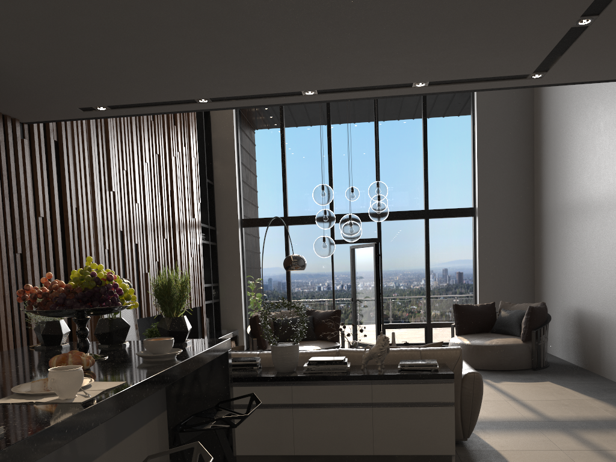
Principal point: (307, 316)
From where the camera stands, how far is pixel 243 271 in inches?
390

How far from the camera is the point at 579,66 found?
326 centimetres

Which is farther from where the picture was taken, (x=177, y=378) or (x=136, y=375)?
(x=177, y=378)

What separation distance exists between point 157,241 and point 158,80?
3.46 metres

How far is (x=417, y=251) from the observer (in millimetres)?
9659

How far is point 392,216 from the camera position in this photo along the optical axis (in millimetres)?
9554

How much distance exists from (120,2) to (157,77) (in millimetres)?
885

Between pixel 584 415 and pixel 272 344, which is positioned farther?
pixel 584 415

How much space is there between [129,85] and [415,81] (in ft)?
5.97

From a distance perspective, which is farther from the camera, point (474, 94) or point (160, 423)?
point (474, 94)

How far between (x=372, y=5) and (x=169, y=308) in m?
1.67

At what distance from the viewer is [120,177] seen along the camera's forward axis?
5540 millimetres

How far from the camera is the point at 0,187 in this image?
145 inches

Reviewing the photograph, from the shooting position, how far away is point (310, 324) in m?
8.15

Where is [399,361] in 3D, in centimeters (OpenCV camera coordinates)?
(72, 35, 412)

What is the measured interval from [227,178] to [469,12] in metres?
7.54

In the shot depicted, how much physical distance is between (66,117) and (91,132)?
3.71 ft

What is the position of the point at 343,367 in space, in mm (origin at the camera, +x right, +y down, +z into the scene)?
(257, 374, 3850)

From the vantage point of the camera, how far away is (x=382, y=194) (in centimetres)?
585

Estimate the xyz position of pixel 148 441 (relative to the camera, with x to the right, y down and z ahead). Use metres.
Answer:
(-0.65, 0.51, 2.16)

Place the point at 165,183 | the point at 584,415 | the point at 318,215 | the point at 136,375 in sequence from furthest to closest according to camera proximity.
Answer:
the point at 165,183
the point at 318,215
the point at 584,415
the point at 136,375

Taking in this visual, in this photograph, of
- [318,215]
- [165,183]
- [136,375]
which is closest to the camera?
[136,375]

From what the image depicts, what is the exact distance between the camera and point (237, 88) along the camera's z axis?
3.42 m
